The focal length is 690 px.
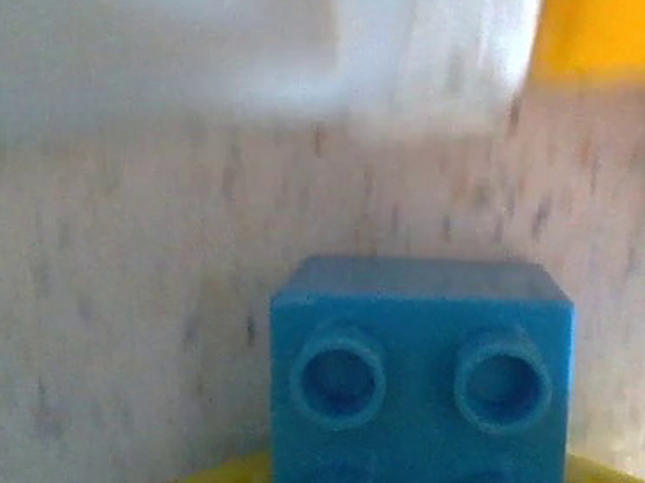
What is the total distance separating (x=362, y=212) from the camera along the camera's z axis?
8.9cm

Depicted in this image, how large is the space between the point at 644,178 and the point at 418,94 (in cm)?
4.9

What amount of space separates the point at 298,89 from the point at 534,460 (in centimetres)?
5.2

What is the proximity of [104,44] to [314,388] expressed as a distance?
5.0cm

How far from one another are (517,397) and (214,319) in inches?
1.63

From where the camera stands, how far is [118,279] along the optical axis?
93 millimetres

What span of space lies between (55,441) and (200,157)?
0.144ft

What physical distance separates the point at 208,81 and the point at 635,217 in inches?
2.26

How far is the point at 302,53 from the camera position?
0.284 feet

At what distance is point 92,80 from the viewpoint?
0.293 ft

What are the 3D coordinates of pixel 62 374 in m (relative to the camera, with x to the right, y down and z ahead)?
(-0.034, 0.018, 0.096)

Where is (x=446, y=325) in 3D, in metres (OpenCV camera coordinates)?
(0.013, 0.009, 0.072)

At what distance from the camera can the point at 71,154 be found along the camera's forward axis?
0.091 meters

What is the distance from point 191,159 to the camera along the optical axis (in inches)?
3.54

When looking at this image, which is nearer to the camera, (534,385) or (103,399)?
(534,385)

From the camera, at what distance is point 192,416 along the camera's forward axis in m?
0.095

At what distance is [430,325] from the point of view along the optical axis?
0.072 meters

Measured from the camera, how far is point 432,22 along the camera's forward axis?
0.148ft

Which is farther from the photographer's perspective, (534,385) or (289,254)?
(289,254)

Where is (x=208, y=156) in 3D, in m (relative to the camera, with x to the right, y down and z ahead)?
(-0.014, -0.011, 0.090)
